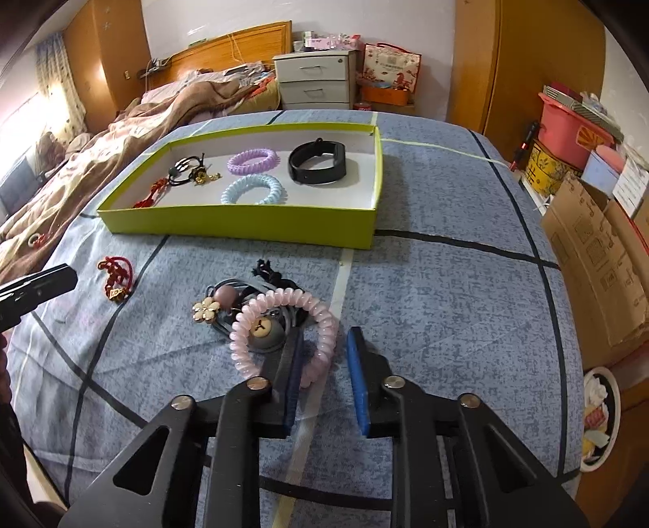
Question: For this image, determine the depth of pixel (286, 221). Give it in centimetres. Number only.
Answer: 15.1

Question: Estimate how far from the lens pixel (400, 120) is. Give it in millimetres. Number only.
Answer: 304

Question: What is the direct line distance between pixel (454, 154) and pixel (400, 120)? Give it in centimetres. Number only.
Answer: 11.2

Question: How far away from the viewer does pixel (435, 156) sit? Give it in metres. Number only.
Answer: 0.237

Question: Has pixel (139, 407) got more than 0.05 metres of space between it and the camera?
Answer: Yes.

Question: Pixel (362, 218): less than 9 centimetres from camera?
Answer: No.

